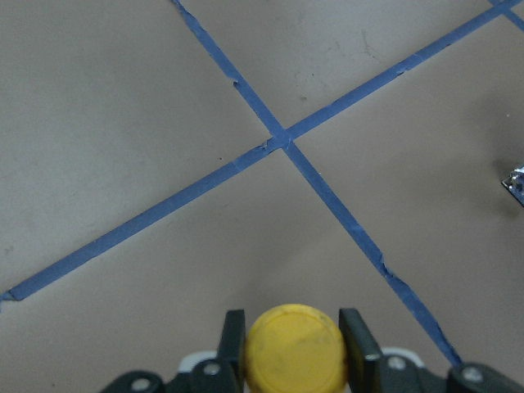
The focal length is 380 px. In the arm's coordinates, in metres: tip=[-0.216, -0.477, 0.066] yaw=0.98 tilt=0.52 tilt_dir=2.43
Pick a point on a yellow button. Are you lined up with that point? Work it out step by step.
Yellow button: pixel (295, 350)
Where the gripper would land: (292, 336)
Error right in the image ≈ -0.002 m
Error up in the image ≈ -0.006 m
Image right, in the arm's axes = (cos(yaw), sin(yaw)) = (cos(0.98), sin(0.98)) = (0.557, 0.830)
Image up, in the arm's axes = (-sin(yaw), cos(yaw)) = (-0.830, 0.557)
Move = error right · image right + error up · image up = -0.002 · (0.557, 0.830) + (-0.006) · (-0.830, 0.557) = (0.004, -0.005) m
Target = tip + move = (-0.216, -0.477) + (0.004, -0.005) = (-0.212, -0.482) m
Length of the move = √(0.004² + (-0.005)²) = 0.006 m
Lined up (within 0.02 m)? 0.006 < 0.02, so yes
